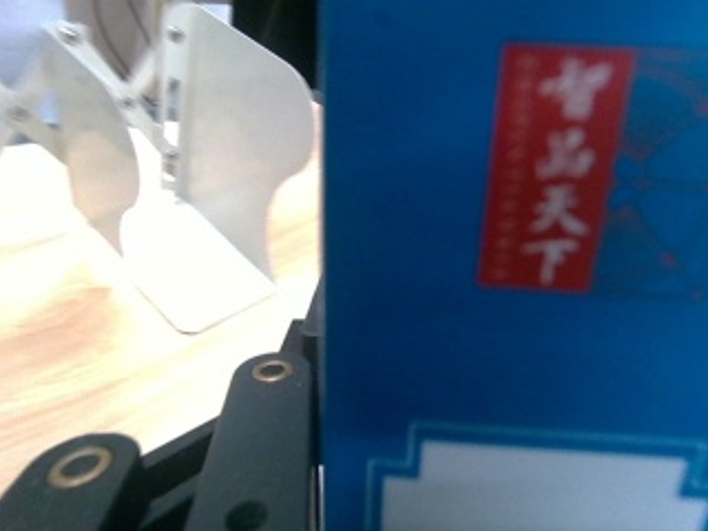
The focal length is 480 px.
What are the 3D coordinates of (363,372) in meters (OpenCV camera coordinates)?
(0.001, 0.011, 0.051)

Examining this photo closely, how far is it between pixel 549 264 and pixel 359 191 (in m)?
0.02

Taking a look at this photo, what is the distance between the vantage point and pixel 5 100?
0.30m

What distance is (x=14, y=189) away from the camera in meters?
0.40

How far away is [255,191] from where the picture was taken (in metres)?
0.37

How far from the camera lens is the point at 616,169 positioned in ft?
0.13

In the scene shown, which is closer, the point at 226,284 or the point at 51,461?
the point at 51,461

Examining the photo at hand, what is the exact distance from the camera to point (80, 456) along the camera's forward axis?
65mm

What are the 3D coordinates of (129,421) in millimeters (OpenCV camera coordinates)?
(-133, 93, 294)

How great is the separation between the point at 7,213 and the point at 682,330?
450mm

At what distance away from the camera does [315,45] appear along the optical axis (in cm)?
151.1

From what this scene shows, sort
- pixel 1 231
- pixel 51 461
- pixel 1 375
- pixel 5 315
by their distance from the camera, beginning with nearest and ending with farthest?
pixel 51 461
pixel 1 375
pixel 5 315
pixel 1 231

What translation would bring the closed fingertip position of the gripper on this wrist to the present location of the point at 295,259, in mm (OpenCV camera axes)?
(-69, -12, 321)

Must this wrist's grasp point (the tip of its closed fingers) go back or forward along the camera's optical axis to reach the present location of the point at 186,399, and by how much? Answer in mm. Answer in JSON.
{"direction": "forward", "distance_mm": 201}

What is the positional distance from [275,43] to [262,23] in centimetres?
6.7

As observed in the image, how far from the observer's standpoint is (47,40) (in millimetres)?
296

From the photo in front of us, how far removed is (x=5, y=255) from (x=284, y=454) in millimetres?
376

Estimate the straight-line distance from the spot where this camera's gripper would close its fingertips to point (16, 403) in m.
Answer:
0.28

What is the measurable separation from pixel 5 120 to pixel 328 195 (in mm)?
353

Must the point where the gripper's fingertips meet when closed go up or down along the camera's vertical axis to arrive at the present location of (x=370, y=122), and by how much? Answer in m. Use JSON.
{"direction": "up", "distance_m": 0.020}

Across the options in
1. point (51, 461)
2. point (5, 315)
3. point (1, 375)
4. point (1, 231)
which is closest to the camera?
point (51, 461)

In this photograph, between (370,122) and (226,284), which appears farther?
(226,284)

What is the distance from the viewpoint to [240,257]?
41.2 centimetres

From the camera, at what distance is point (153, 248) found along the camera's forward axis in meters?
0.40

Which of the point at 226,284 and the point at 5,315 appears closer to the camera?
the point at 5,315

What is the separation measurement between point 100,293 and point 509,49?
370mm

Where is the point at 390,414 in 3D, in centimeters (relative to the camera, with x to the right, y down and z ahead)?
(0.4, 1.6, 5.3)
